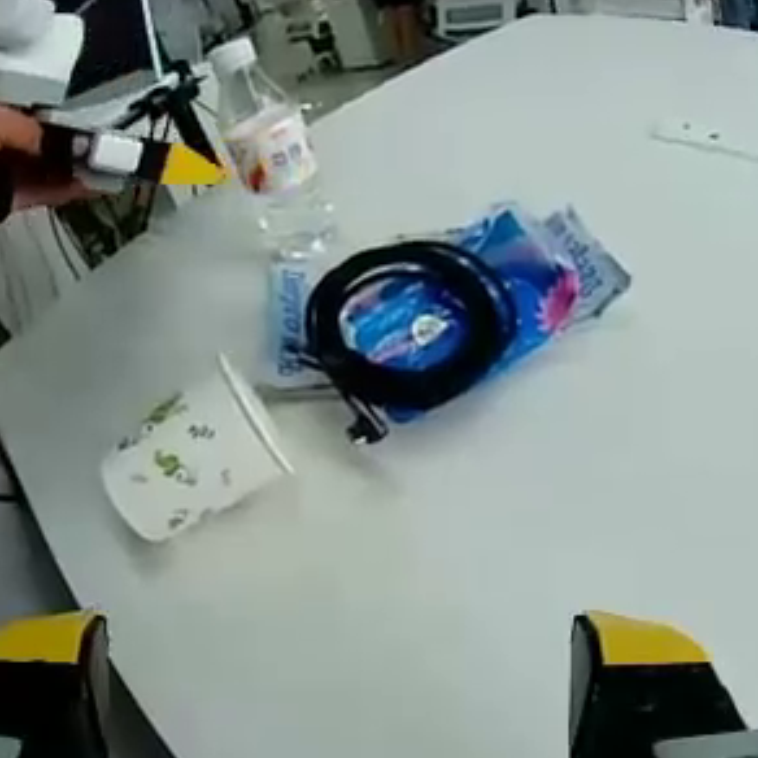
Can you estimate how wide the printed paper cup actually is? Width-wise, the printed paper cup comes in at 6 centimetres.
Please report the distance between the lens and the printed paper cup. Seen from the camera, the printed paper cup lies at a depth of 24 centimetres.
